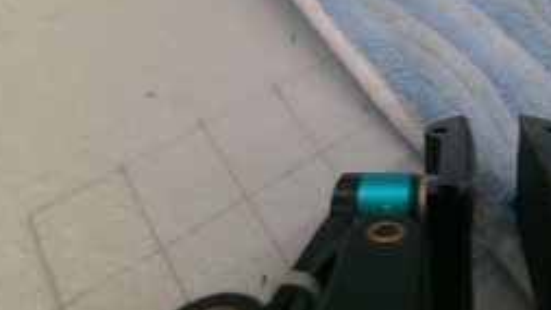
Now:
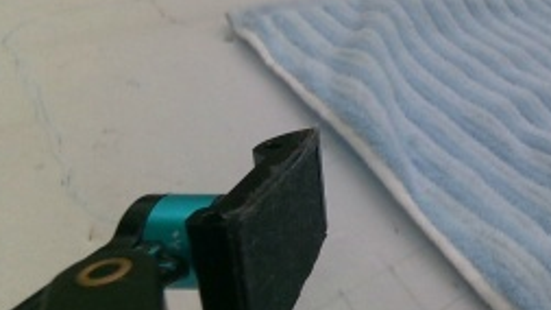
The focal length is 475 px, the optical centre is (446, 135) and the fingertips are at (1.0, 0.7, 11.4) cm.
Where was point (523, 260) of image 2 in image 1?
[461, 74]
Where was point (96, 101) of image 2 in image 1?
out of view
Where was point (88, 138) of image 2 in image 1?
out of view
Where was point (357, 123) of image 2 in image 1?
out of view
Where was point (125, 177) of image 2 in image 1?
out of view
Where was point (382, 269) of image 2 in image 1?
[263, 90]
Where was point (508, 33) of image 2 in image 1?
out of view
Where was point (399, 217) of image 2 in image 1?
[297, 20]
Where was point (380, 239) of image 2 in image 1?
[268, 50]
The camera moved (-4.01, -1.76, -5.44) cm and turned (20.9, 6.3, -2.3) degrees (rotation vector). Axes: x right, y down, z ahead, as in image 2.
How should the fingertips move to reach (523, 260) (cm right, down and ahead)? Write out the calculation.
Same point in image 1: (461, 74)
Lens distortion: small
Without the rotation = (461, 74) rotated by (-20.9, -6.3, 2.3) degrees = (407, 250)
Shift in x = 407 - 523 = -116 px
Pixels from centre = 407 - 446 = -39 px
Depth = (focal length * move right - pixels from centre * move ahead) / shift = (475 * (-4.01) - (-39) * (-5.44)) / (-116) = (-1904.75 - 212.16) / (-116) = -2116.91 / (-116) = 18.2 cm
Right of the camera = (x - centre x) * depth / focal length = (523 - 446) * 18.2 / 475 = 3.0 cm
Down from the camera = (y - centre y) * depth / focal length = (260 - 135) * 18.2 / 475 = 4.8 cm
Offset = (right, down, depth) - fingertips = (3.0, 4.8, 18.2) - (1.0, 0.7, 11.4) = (2.0, 4.1, 6.8) cm
Between the fingers? no
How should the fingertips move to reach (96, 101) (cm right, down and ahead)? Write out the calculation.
Same point in image 1: out of view, so can't triangulate
Estimated depth ≈ 20.9 cm
Right of the camera ≈ -15.6 cm
Down from the camera ≈ -1.5 cm
Offset = (right, down, depth) - fingertips = (-15.6, -1.5, 20.9) - (1.0, 0.7, 11.4) = (-16.6, -2.2, 9.5) cm
Between the fingers? no
